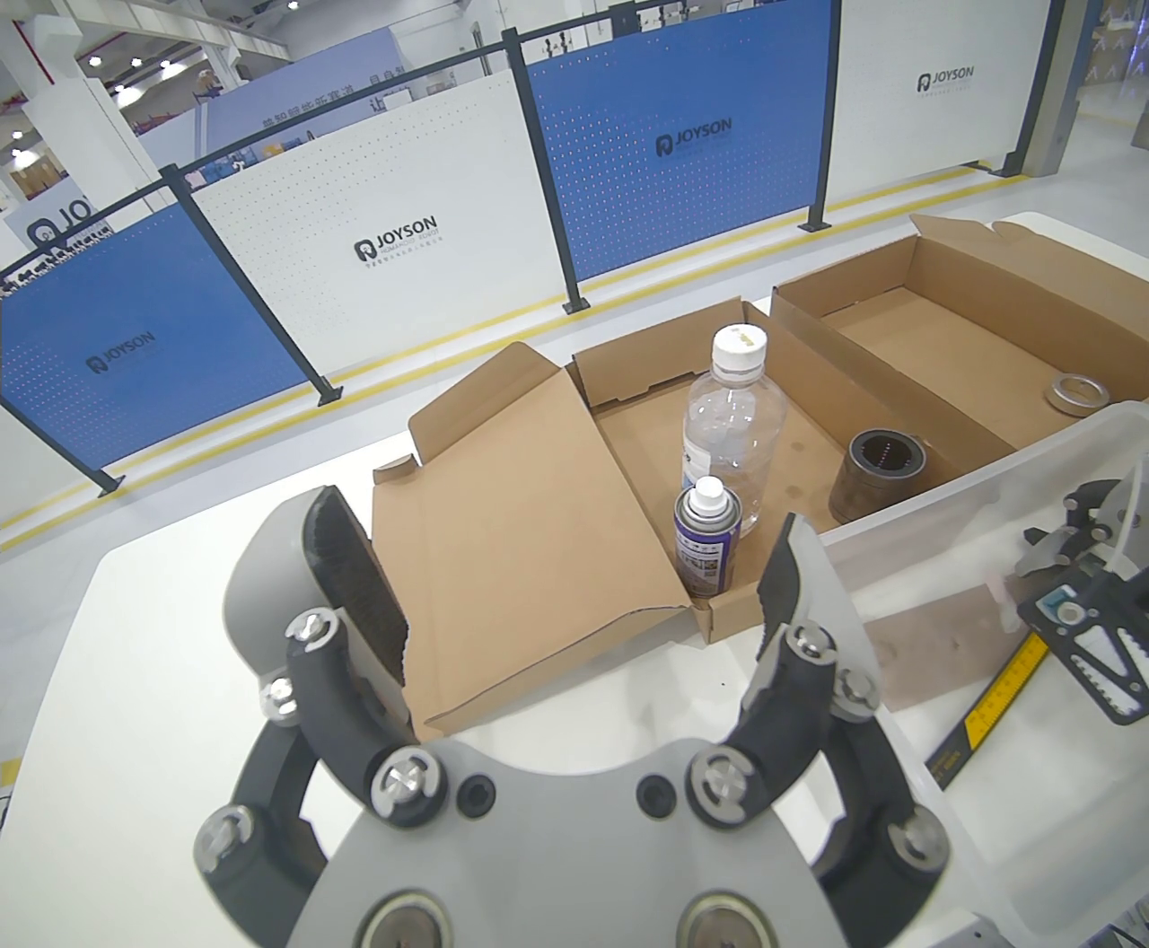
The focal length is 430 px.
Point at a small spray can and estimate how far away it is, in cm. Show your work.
Pixel: (707, 512)
Edges: (676, 537), (738, 535)
Span in pixels = √((738 - 676)² + (537 - 535)²) = 62 px
Actual span ≈ 4.0 cm
Depth = focal length × actual span / span in pixels = 430 × 4.0 / 62 = 27.7 cm
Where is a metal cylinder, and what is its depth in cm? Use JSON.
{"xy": [883, 462], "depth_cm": 32.6}
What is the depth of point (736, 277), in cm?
220.9
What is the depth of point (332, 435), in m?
2.17
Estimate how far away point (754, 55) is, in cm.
177.2
